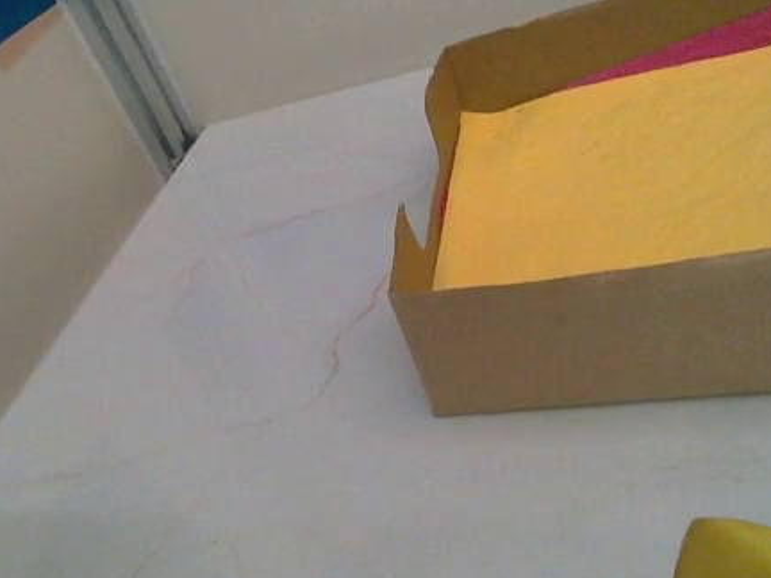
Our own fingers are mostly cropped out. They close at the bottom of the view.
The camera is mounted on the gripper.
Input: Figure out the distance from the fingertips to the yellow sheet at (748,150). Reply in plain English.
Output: roughly 10.8 inches
